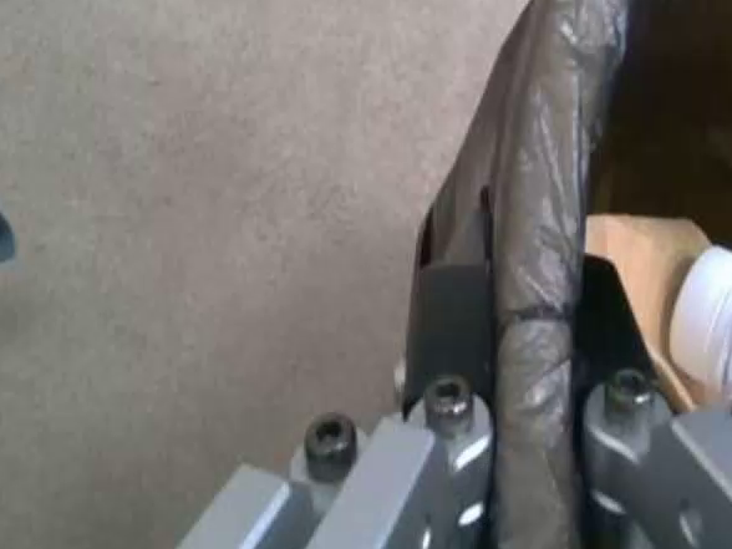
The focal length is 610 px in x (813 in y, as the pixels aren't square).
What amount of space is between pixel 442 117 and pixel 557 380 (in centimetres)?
37.2

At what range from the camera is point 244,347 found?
1.370 ft

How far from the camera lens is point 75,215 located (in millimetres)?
434

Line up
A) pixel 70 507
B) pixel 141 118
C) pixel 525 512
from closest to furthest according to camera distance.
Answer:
pixel 525 512, pixel 70 507, pixel 141 118

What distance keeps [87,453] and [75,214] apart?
0.12 m

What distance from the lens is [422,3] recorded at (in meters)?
0.48

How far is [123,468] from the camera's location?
0.40 metres

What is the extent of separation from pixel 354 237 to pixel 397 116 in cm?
7.9

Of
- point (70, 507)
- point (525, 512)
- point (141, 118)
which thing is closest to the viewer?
point (525, 512)

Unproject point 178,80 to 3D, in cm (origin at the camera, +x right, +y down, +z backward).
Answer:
(-13.5, -10.7, -45.8)

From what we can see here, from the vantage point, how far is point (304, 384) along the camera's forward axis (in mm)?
421

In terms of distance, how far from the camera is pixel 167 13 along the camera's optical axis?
0.47 meters

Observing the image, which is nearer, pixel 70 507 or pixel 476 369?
pixel 476 369

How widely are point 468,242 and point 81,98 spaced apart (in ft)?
1.31

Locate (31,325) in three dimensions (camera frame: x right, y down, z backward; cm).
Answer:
(-21.0, 2.3, -41.9)

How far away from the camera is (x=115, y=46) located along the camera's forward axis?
0.46 meters

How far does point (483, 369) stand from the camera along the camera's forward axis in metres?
0.10

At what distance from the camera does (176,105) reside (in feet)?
1.49

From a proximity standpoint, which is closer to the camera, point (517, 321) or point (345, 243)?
point (517, 321)

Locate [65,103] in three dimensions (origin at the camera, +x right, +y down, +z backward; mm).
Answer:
(-209, -91, -452)

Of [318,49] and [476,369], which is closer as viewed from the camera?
[476,369]

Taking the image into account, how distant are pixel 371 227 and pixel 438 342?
329 mm

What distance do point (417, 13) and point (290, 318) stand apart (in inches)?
8.19
